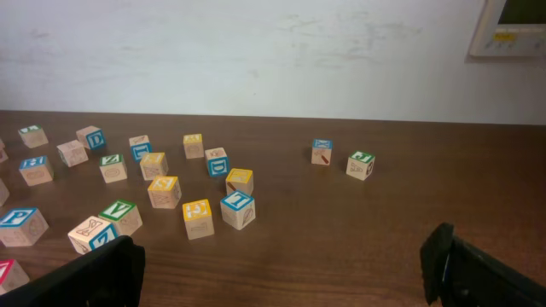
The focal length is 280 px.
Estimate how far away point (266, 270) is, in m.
0.286
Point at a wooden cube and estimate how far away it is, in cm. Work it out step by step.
Position in the image: (23, 225)
Endpoints: (23, 208), (24, 245)
Apparent size = sqrt((24 - 23)**2 + (245 - 208)**2) = 37 px
Real size ~ 4.3 cm
Depth = focal length * real size / apparent size = 280 * 4.3 / 37 = 32.5 cm
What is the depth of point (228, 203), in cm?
33.2
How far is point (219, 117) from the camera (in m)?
0.643
